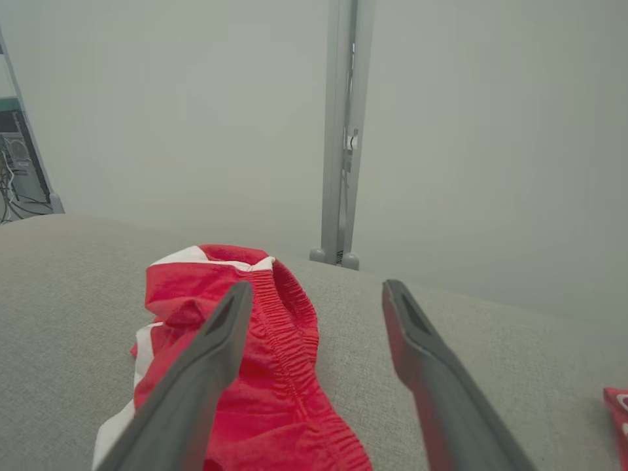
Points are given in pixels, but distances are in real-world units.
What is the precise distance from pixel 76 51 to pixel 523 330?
1.07 meters

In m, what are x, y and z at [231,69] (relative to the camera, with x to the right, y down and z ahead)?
(-0.166, -0.333, 0.642)

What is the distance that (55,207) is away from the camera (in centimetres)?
102.3

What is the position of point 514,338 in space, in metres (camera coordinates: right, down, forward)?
(0.189, 0.098, 0.304)

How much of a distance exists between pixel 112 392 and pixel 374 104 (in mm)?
553

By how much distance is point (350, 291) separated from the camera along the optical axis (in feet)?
1.20

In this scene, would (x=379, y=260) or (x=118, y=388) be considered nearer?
(x=118, y=388)

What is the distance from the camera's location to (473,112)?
0.52m

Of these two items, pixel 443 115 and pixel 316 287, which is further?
pixel 443 115

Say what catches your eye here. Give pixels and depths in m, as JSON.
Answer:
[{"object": "gathered elastic waistband", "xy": [286, 327], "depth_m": 0.192}]

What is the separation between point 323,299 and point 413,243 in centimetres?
35.7

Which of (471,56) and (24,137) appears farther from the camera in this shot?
(24,137)

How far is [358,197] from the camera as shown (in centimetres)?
65.6

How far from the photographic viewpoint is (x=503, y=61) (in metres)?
0.48

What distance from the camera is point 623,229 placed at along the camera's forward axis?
1.611 feet

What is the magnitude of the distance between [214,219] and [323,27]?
1.618 ft

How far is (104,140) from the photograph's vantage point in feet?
2.79

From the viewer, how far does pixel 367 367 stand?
0.847 ft
